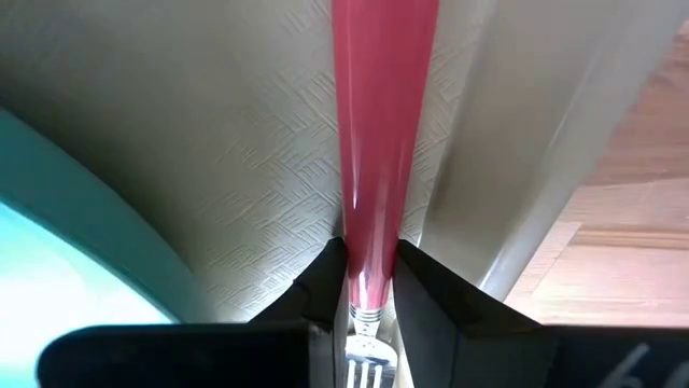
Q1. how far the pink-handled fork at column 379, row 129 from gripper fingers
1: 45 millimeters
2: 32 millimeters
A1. 1

